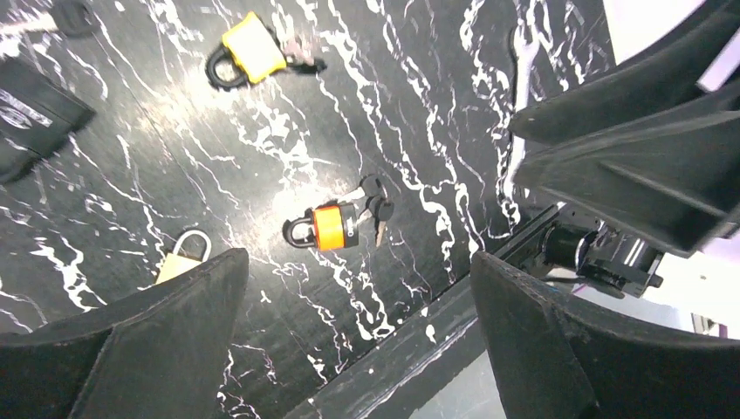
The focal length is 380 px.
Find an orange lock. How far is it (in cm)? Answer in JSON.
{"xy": [332, 218], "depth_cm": 38.0}
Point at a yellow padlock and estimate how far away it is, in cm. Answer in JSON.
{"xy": [181, 261], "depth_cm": 33.5}
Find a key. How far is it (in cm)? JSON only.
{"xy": [371, 188], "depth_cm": 41.2}
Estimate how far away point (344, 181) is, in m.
0.40
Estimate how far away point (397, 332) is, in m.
0.46
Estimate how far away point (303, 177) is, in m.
0.38
